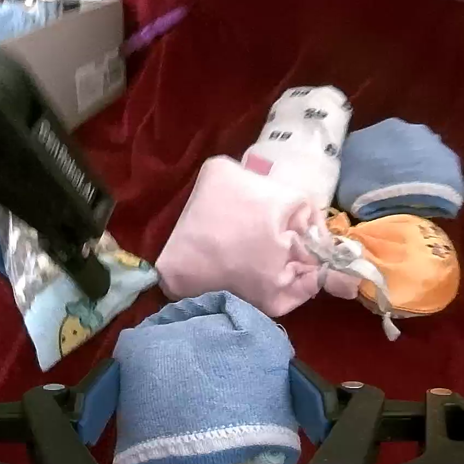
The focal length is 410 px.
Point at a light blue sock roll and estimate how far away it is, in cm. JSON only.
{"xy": [201, 378], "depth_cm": 11.0}
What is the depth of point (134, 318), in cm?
20.6
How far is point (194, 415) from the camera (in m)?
0.104
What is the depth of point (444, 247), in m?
0.189
